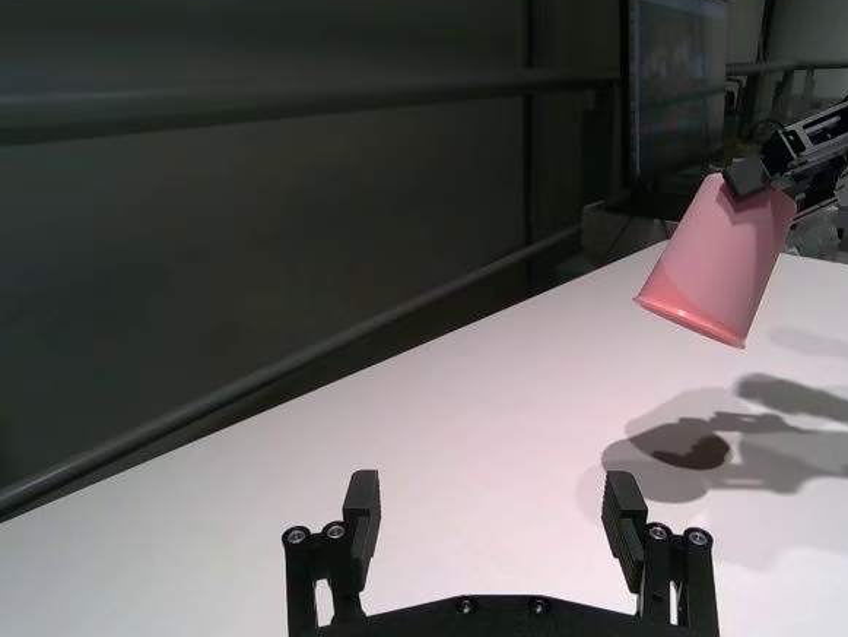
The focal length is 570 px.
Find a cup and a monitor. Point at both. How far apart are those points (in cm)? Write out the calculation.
Cup: pixel (714, 260), depth: about 30.3 cm
Monitor: pixel (677, 72), depth: about 114.9 cm
Difference in the image plane: about 57.4 cm
Depth difference = 114.9 - 30.3 = 84.6 cm
Total distance = sqrt(difference in the image plane^2 + depth difference^2) = sqrt(57.4^2 + 84.6^2) = 102.2 cm
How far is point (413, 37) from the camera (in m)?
1.081
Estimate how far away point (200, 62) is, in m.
0.787
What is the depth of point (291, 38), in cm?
88.6
